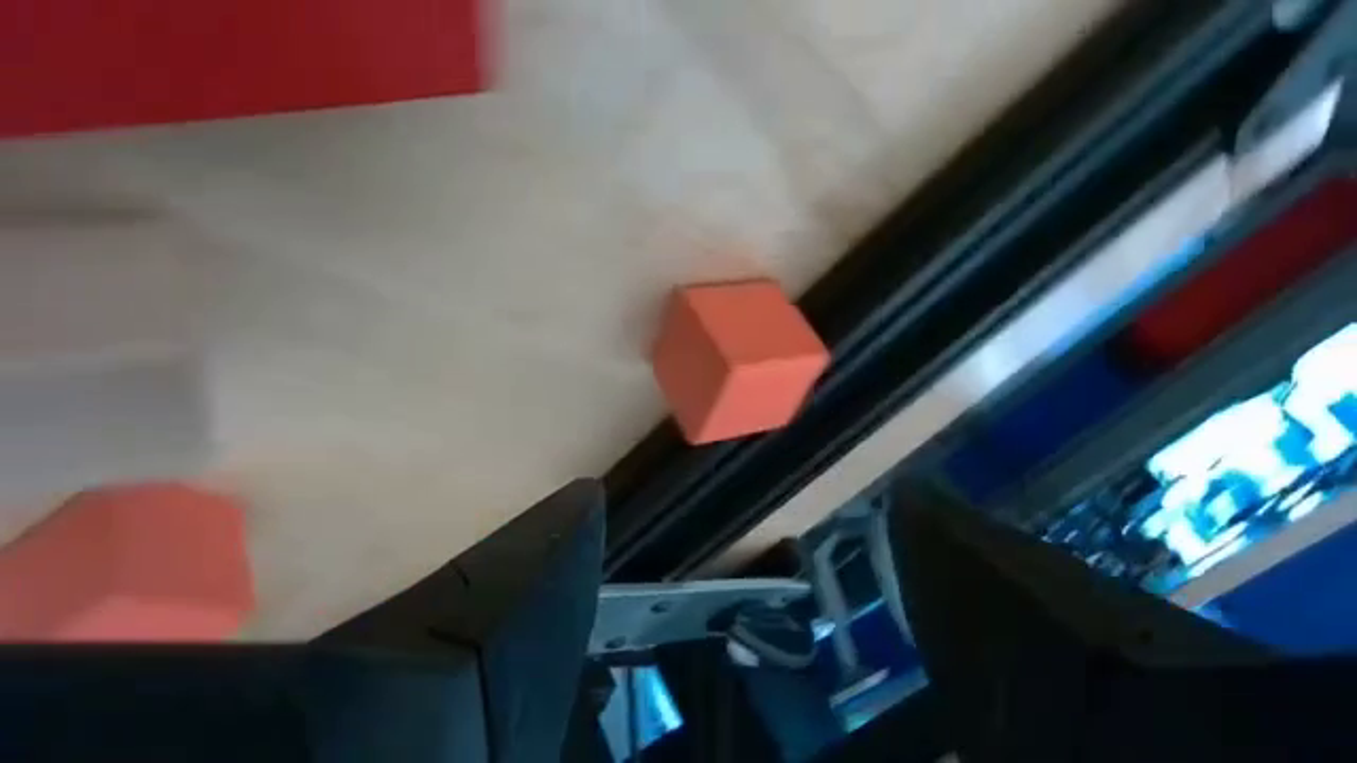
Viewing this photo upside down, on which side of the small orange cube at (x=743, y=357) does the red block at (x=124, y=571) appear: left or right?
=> right
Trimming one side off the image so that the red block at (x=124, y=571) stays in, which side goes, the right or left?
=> right
